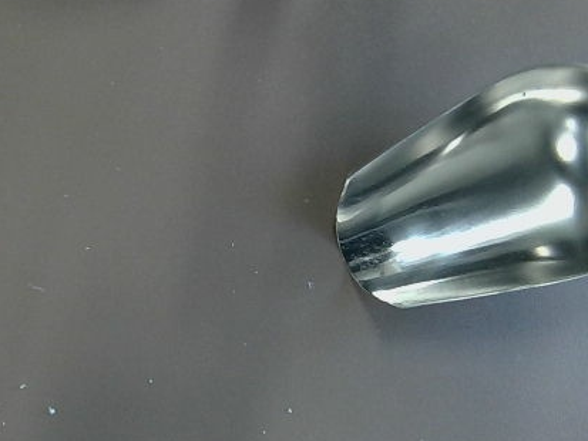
Query: Straight-line distance, point (x=231, y=50) to point (x=452, y=59)? (Unit: cm) Round it. Digits only.
Result: 11
Query: Which is farther away in this picture, point (x=452, y=59) or point (x=581, y=219)?
Result: point (x=452, y=59)
Query: camera to point (x=537, y=362) distance pls
(Unit: cm) Round it. Digits only.
Result: 32
Query: Tell me the distance from the viewpoint to point (x=363, y=121). (Unit: cm) Round it. Digits only.
Result: 34
Query: how about point (x=534, y=406), is it farther than 70 cm from the camera
Answer yes or no.
Result: no
